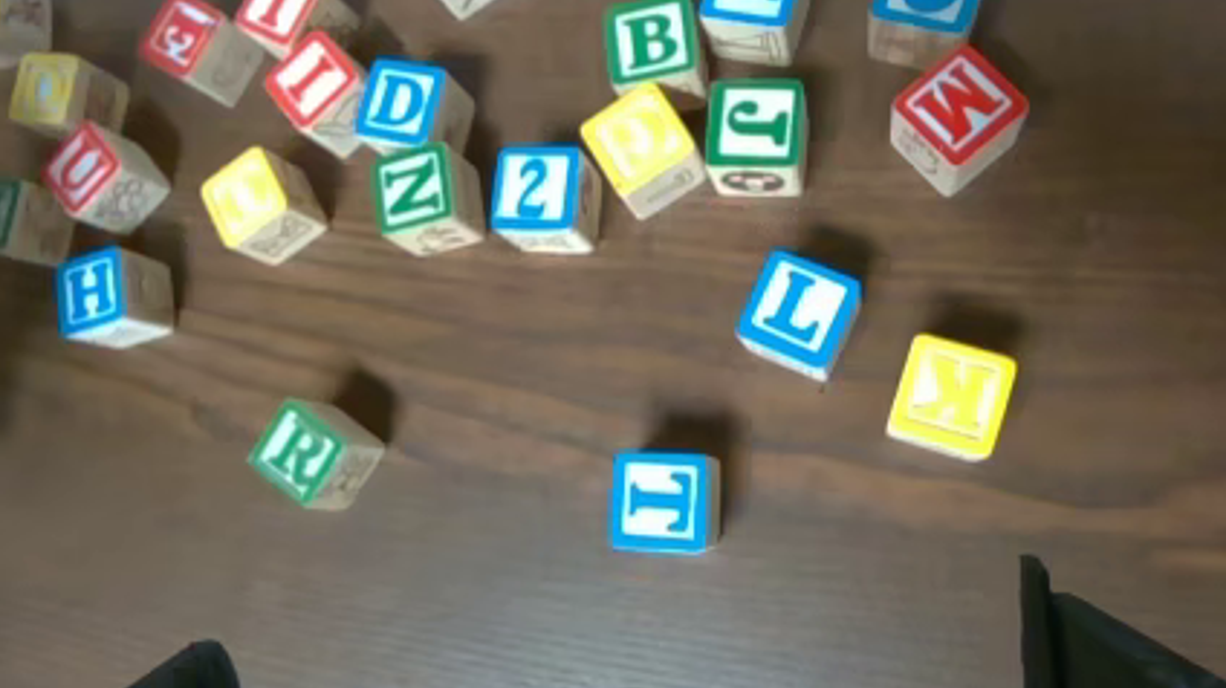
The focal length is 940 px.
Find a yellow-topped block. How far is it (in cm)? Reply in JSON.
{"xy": [955, 377], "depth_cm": 27.5}
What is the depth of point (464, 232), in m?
0.342
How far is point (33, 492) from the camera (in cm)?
39.3
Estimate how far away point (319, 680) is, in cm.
34.6
